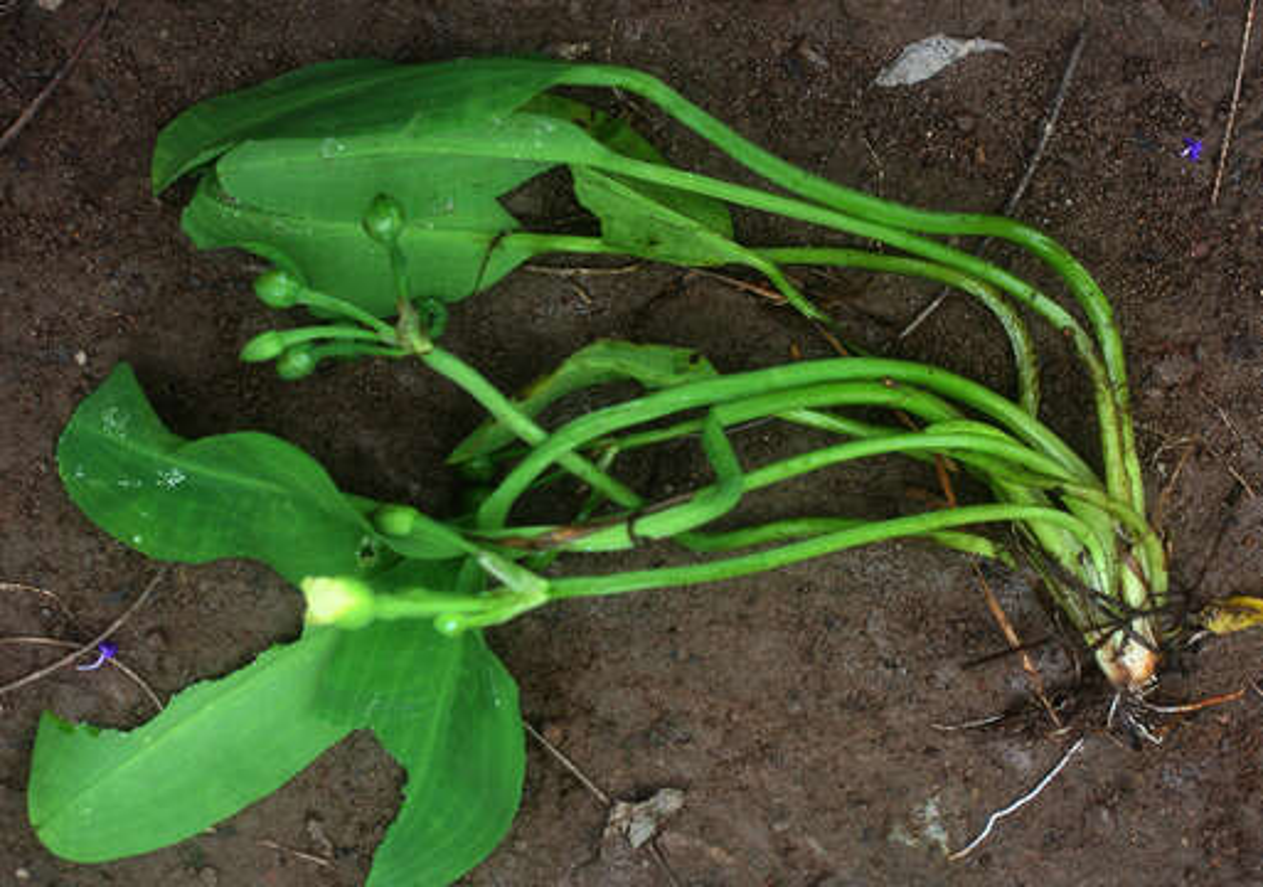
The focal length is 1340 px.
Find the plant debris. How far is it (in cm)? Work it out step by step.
Position in the image: (931, 57)
Edges: (875, 80), (1000, 43)
Apparent size = sqrt((1000 - 875)^2 + (80 - 43)^2) = 130 px
Physical size: about 4.1 cm
Depth = focal length * physical size / apparent size = 1340 * 4.1 / 130 = 42.3 cm
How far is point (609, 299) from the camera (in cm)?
42.8
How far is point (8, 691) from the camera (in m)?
0.446
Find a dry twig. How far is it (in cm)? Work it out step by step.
Position in the image: (1025, 176)
Edges: (899, 341), (1086, 28)
Apparent size = sqrt((1086 - 899)^2 + (341 - 28)^2) = 365 px
Physical size: about 11.4 cm
Depth = focal length * physical size / apparent size = 1340 * 11.4 / 365 = 41.9 cm
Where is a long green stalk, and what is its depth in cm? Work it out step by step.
Position in the image: (907, 222)
Edges: (587, 65), (1123, 365)
Apparent size = sqrt((1123 - 587)^2 + (365 - 65)^2) = 614 px
Physical size: about 17.8 cm
Depth = focal length * physical size / apparent size = 1340 * 17.8 / 614 = 38.8 cm
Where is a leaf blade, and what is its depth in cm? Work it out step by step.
Position in the image: (348, 104)
Edges: (156, 144), (565, 65)
Apparent size = sqrt((565 - 156)^2 + (144 - 65)^2) = 417 px
Physical size: about 11.9 cm
Depth = focal length * physical size / apparent size = 1340 * 11.9 / 417 = 38.2 cm
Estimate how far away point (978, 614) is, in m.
0.445
